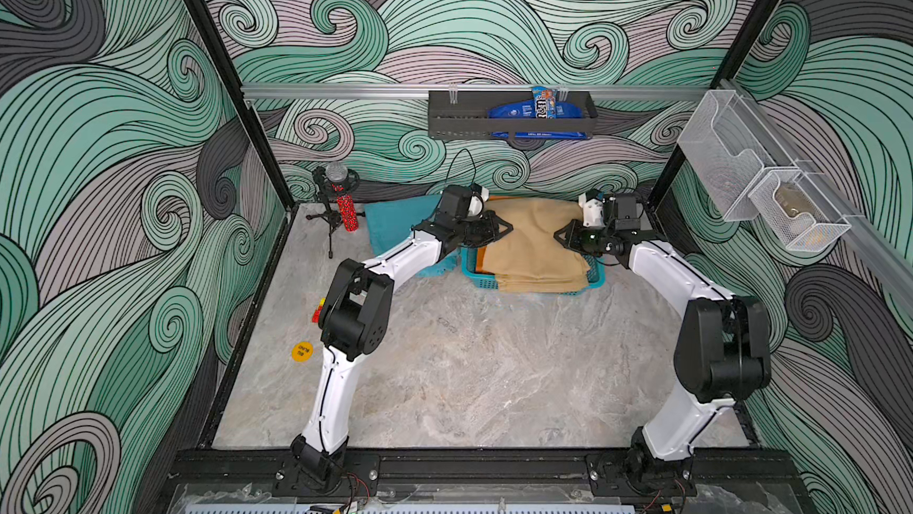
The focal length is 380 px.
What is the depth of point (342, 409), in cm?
63.4
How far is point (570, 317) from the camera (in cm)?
98.1
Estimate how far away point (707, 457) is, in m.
0.783
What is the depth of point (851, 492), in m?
0.656
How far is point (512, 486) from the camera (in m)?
0.736
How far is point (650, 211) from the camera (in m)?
1.271
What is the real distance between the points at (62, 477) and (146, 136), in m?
0.553
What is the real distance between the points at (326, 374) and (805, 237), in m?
0.822
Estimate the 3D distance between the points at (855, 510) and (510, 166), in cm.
100.1
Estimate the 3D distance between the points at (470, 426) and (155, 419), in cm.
60.4
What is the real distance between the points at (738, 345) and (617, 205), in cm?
31.1
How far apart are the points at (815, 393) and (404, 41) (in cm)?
111.2
